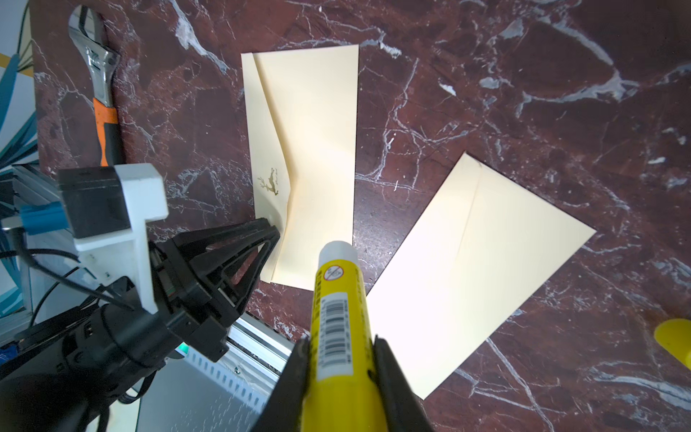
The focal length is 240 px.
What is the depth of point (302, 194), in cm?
24.3
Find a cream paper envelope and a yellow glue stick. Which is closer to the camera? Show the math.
Cream paper envelope: at (488, 242), depth ≈ 20.4 cm
Yellow glue stick: at (342, 402), depth ≈ 6.5 cm
Comparison: 6.5 < 20.4
Closer to the camera: yellow glue stick
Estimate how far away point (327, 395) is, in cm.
6.6
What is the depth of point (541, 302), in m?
0.205
